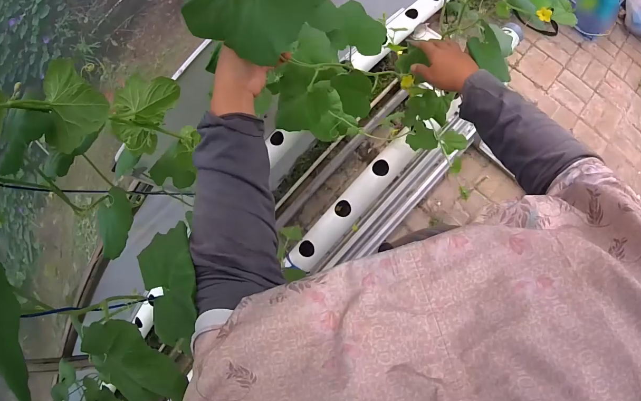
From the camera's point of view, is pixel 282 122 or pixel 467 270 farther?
pixel 282 122

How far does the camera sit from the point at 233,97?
0.354m

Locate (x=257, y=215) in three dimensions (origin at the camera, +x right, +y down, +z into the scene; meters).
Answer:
(-0.073, 0.018, 0.370)

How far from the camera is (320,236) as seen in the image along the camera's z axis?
2.822ft

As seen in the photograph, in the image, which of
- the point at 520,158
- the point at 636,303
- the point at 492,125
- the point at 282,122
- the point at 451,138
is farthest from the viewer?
the point at 451,138

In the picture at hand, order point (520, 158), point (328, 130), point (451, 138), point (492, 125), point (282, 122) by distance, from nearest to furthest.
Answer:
point (520, 158), point (492, 125), point (282, 122), point (451, 138), point (328, 130)

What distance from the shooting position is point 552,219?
23.0 cm

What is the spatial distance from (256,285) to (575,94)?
157.5 cm

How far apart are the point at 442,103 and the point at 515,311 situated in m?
0.619

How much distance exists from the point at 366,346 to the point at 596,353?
0.159m

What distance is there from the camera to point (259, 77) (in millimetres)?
402

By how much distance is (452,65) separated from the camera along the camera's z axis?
43.5 cm

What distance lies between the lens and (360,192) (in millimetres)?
853

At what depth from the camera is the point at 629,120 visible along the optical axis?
0.993m

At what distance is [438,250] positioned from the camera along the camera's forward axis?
10.03 inches

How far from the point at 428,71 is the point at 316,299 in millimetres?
393

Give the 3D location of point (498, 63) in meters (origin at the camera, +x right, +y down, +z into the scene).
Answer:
(0.298, -0.239, 0.464)

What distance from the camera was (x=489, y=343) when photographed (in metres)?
0.182

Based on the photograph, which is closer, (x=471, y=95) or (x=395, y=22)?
(x=471, y=95)

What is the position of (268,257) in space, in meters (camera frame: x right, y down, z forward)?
(-0.062, 0.066, 0.371)

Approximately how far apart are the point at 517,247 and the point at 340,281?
149 millimetres

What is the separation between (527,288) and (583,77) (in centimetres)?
158.5

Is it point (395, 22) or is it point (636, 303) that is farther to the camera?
point (395, 22)
